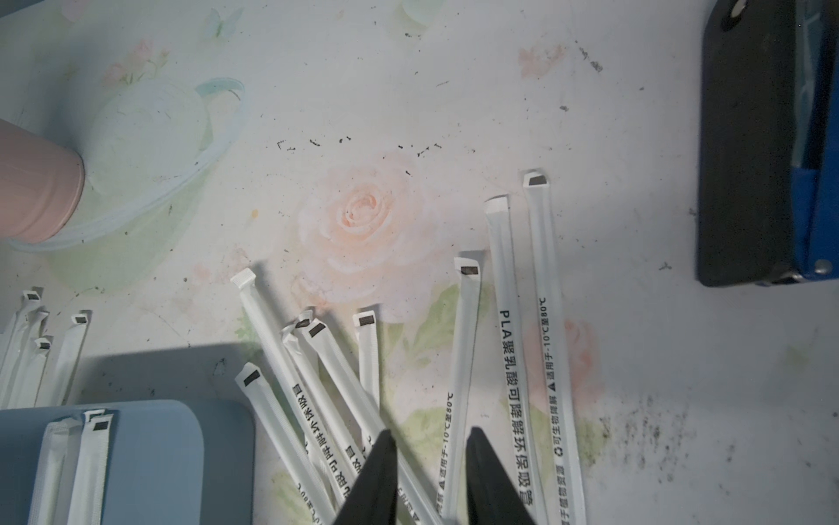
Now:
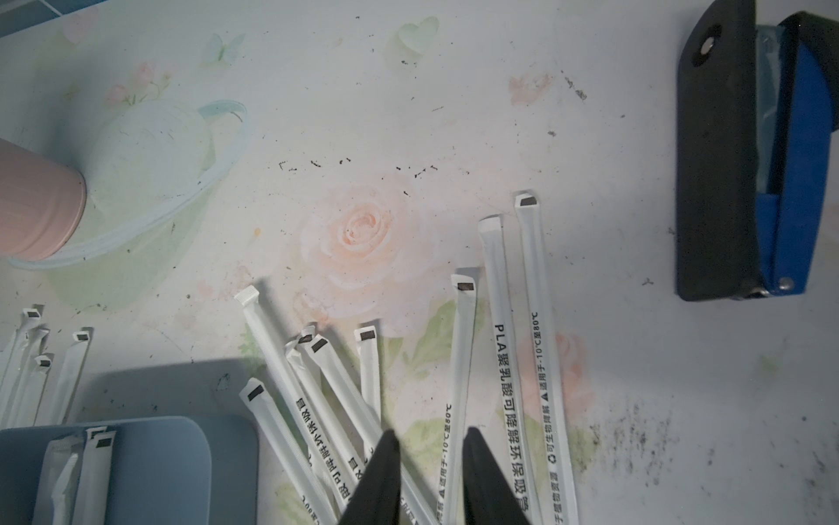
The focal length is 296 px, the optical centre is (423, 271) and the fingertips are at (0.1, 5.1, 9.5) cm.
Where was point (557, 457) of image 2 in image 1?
[564, 450]
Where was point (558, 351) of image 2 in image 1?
[567, 338]
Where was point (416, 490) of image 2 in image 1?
[415, 480]
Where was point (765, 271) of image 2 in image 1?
[799, 253]
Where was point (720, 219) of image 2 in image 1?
[749, 197]
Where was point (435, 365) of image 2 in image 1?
[436, 352]
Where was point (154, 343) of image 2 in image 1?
[151, 327]
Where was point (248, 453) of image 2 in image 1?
[244, 439]
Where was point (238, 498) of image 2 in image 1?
[233, 484]
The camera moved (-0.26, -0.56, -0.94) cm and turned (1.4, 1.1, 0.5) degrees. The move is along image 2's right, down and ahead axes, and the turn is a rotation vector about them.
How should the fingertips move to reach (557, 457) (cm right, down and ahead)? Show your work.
Same point in image 1: (564, 450)
Lens distortion: small
With the camera's turn undone = (564, 450) rotated by (-1.4, -1.1, -0.5) degrees = (561, 457)
Shift in x = 561 − 557 = 4 px, too small to triangulate
Depth ≈ 16.3 cm
Right of the camera ≈ 7.4 cm
Down from the camera ≈ 9.5 cm
From the fingertips = (right, down, depth) − fingertips = (7.4, 9.5, 16.3) − (0.1, 5.1, 9.5) = (7.3, 4.4, 6.8) cm
If I closed now, would that point be between the fingertips? no
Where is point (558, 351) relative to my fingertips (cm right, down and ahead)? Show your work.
Same point in image 1: (567, 338)
Lens distortion: small
With the camera's turn undone = (567, 338) rotated by (-1.4, -1.1, -0.5) degrees = (561, 344)
Shift in y = 344 − 351 = -7 px, too small to triangulate
Depth ≈ 17.5 cm
Right of the camera ≈ 8.0 cm
Down from the camera ≈ 4.4 cm
From the fingertips = (right, down, depth) − fingertips = (8.0, 4.4, 17.5) − (0.1, 5.1, 9.5) = (7.9, -0.7, 8.0) cm
If I closed now, would that point be between the fingertips? no
